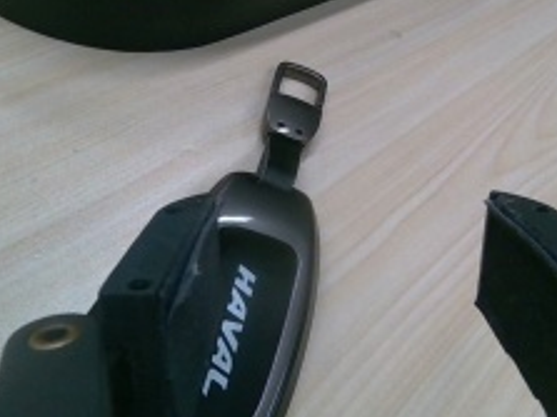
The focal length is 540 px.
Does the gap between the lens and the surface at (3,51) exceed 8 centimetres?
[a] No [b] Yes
b
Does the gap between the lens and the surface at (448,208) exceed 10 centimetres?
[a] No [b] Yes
b
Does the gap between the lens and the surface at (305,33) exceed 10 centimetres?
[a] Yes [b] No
a
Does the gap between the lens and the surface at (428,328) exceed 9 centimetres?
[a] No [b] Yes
b
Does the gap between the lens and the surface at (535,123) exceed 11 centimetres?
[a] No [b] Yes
b
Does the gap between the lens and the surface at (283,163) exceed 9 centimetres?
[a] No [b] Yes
b
